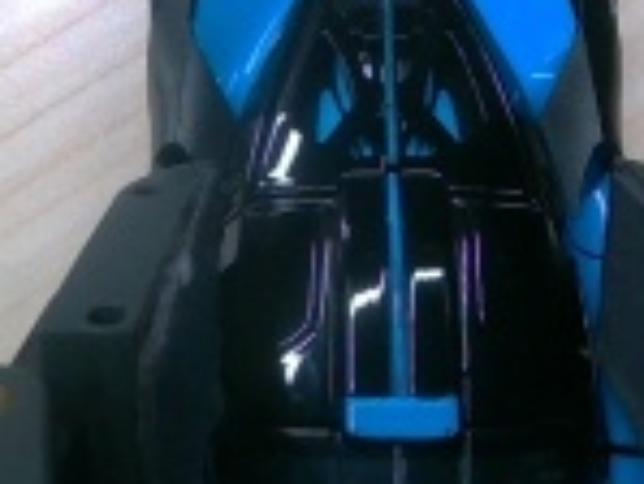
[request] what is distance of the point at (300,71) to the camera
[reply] 10.8 centimetres, roughly.
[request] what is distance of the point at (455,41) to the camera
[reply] 11.0 centimetres, roughly.
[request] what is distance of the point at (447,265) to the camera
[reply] 9.3 centimetres, roughly.
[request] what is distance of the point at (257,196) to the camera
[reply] 9.9 centimetres, roughly.
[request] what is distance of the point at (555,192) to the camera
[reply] 10.0 centimetres, roughly.
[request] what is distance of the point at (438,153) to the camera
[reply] 10.0 centimetres, roughly.
